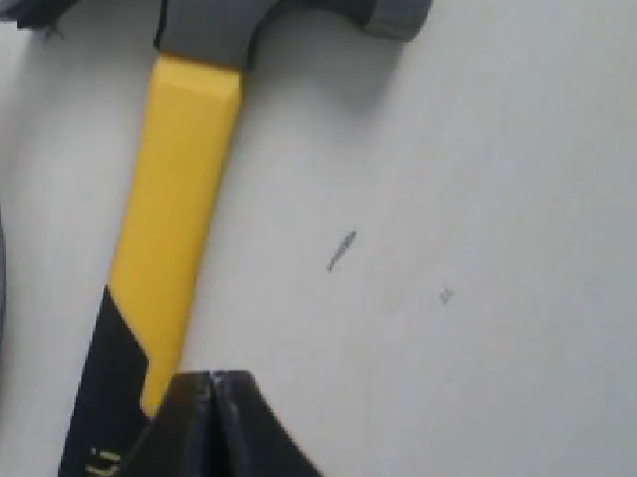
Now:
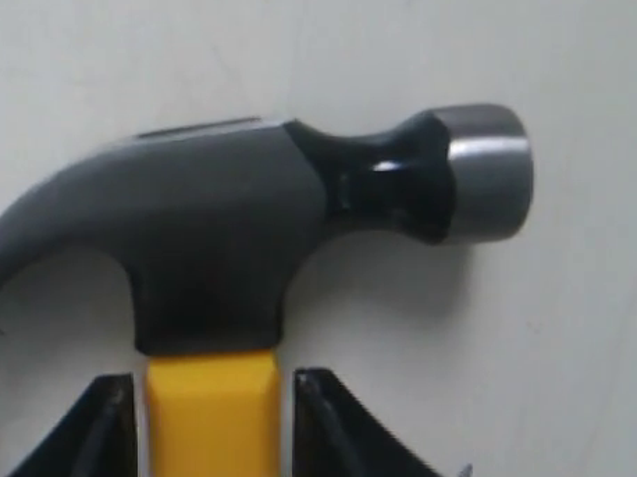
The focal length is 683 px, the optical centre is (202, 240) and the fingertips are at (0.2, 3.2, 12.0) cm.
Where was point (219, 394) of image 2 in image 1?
[197, 91]
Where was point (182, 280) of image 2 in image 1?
out of view
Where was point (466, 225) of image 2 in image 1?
[383, 17]
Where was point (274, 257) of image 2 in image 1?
out of view
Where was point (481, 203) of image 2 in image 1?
[395, 2]
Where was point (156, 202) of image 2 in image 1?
out of view
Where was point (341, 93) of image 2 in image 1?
out of view
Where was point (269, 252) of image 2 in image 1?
out of view
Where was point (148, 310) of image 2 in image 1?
[169, 14]
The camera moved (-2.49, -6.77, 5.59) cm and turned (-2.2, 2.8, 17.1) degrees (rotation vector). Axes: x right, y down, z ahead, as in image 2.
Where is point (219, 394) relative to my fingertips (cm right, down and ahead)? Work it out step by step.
Same point in image 1: (197, 91)
Lens distortion: small
Without the rotation = (197, 91) rotated by (2.2, -2.8, -17.1) degrees = (116, 76)
Disparity in y = 76 - 394 = -318 px
Pixels from centre = 76 - 240 = -164 px
Depth = (focal length × move down - pixels from centre × move ahead) / disparity = (683 × (-6.77) - (-164) × 5.59) / (-318) = (-4623.91 - (-916.76)) / (-318) = -3707.15 / (-318) = 11.7 cm
Right of the camera = (x - centre x) × depth / focal length = (219 - 202) × 11.7 / 683 = 0.3 cm
Down from the camera = (y - centre y) × depth / focal length = (394 - 240) × 11.7 / 683 = 2.6 cm
From the fingertips = (right, down, depth) - fingertips = (0.3, 2.6, 11.7) - (0.2, 3.2, 12.0) = (0.1, -0.6, -0.3) cm
Between the fingers? yes
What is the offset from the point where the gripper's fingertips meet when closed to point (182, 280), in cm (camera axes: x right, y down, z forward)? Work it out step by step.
Same point in image 1: out of view, so can't triangulate
Depth by eye ≈ 10.9 cm
Right of the camera = (x - centre x) × depth / focal length = (182 - 202) × 10.9 / 683 = -0.3 cm
Down from the camera = (y - centre y) × depth / focal length = (280 - 240) × 10.9 / 683 = 0.6 cm
From the fingertips = (right, down, depth) - fingertips = (-0.3, 0.6, 10.9) - (0.2, 3.2, 12.0) = (-0.5, -2.6, -1.1) cm
Between the fingers? no
